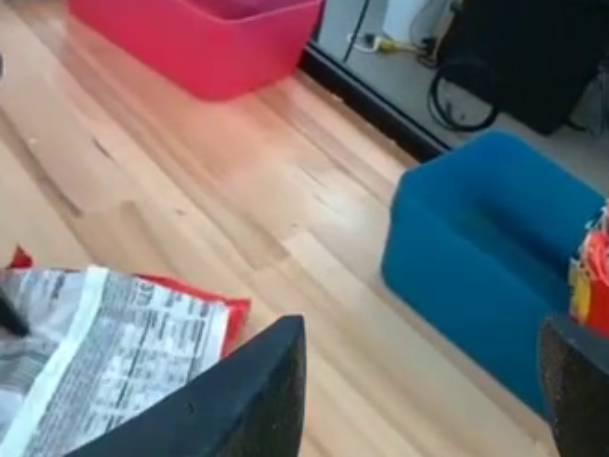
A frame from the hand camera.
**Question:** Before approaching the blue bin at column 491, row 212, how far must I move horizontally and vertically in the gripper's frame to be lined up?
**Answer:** Right: 7.4 cm, down: 8.3 cm.

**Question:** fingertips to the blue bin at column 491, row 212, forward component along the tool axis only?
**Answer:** 31.7 cm.

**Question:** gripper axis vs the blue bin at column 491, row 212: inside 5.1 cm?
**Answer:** No.

